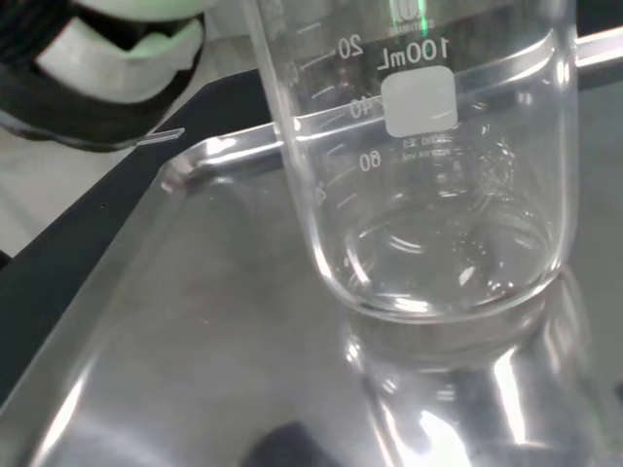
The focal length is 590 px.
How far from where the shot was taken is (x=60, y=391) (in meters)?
0.247

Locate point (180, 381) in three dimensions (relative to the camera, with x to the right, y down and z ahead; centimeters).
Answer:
(-5.1, 5.7, 22.9)

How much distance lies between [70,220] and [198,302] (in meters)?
0.183

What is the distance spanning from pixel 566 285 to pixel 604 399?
0.170 ft

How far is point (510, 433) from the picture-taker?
0.168 meters

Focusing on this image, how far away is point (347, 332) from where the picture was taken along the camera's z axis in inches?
8.83

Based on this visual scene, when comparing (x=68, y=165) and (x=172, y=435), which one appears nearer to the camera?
(x=172, y=435)

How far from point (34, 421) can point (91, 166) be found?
0.811 m

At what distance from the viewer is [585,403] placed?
0.170m

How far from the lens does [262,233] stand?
31.2cm

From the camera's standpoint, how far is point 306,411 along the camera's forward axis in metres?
0.197

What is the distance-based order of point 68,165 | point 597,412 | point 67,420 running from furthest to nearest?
point 68,165 → point 67,420 → point 597,412

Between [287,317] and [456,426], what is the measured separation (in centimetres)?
8.9

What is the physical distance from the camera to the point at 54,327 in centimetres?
29.3

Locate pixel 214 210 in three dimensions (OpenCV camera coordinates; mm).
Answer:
(-59, -14, 354)

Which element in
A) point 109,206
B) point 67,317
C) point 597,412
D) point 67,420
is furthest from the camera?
point 109,206

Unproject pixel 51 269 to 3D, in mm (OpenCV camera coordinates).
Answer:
(-154, 21, 352)

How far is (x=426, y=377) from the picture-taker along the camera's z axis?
0.193 meters

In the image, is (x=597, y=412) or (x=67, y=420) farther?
(x=67, y=420)

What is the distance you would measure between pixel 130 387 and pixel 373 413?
0.337 feet

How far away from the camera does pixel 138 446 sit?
0.678 feet

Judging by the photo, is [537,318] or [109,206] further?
[109,206]

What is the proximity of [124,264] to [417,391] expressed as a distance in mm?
199
